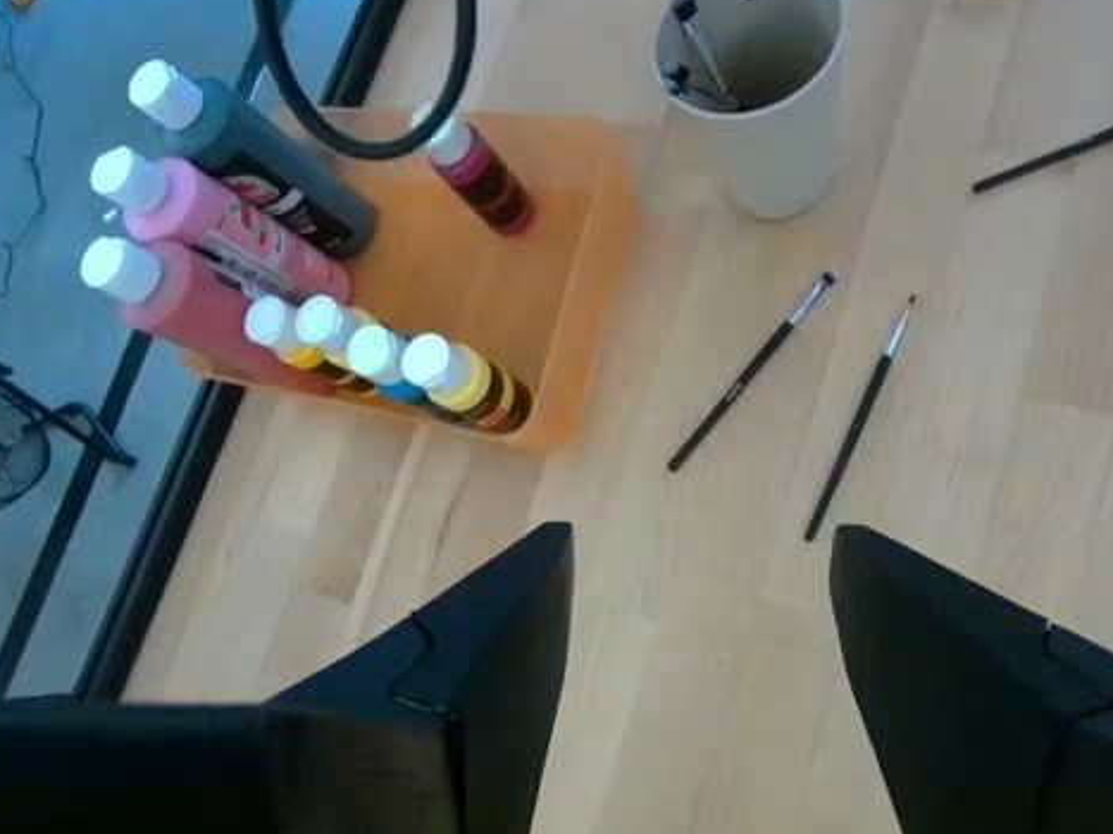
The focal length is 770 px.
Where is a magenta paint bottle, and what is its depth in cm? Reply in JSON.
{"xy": [184, 210], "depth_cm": 40.2}
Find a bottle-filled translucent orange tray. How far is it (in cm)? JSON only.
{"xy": [513, 294], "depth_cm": 48.9}
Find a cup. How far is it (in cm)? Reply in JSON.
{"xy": [773, 25], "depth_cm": 37.1}
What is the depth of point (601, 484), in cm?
43.9
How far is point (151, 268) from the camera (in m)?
0.383
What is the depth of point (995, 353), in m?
0.390
